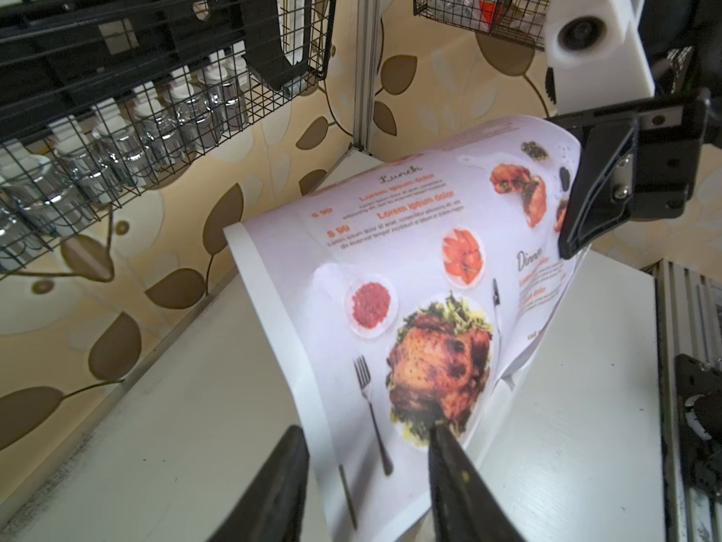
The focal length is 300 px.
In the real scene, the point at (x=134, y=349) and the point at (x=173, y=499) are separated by 20 cm, point to point.
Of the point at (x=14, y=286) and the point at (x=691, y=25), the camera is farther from the point at (x=14, y=286).
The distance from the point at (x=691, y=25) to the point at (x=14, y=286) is 60 cm.
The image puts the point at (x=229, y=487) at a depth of 38 cm.
